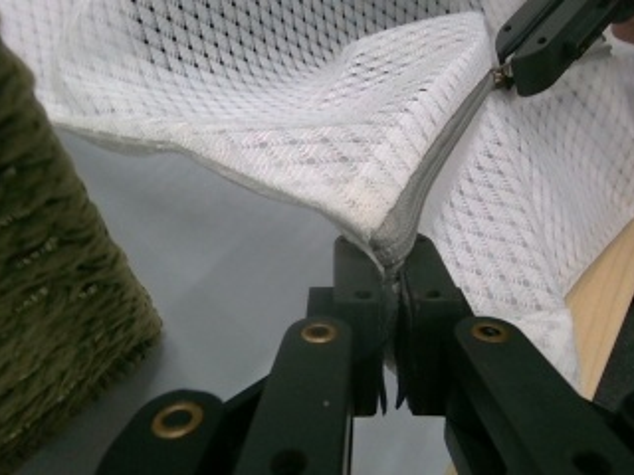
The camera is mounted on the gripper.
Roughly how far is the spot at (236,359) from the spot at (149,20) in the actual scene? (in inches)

6.0 inches

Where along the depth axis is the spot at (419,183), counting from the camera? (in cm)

11.3 centimetres

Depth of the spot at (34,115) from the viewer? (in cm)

6.0 centimetres

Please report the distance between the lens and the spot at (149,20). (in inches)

7.6 inches

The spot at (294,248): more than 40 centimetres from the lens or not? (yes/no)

no

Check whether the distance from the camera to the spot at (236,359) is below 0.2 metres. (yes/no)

yes

